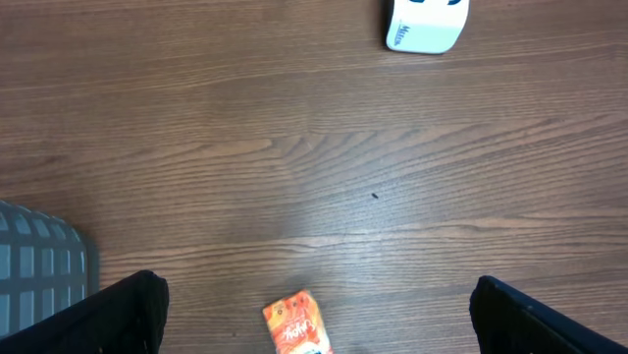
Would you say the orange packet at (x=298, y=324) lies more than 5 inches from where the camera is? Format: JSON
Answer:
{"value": true}
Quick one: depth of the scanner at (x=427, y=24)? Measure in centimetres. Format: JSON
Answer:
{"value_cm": 38.3}
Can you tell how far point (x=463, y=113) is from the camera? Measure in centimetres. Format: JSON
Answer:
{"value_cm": 41.2}
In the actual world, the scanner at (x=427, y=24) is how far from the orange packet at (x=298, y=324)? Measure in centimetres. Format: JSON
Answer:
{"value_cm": 37.2}
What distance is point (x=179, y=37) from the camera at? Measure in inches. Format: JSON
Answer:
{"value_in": 16.9}
